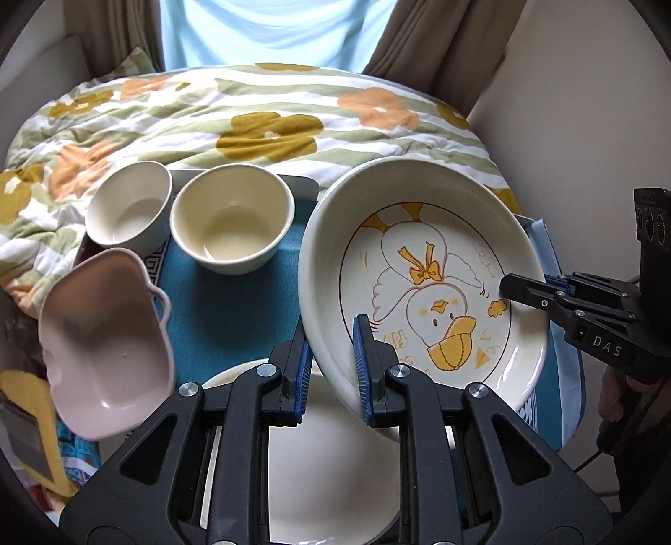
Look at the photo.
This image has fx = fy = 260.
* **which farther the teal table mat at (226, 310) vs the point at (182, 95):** the point at (182, 95)
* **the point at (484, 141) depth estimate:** 40.5 in
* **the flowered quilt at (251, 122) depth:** 24.6 in
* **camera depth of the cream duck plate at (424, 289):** 5.8 in
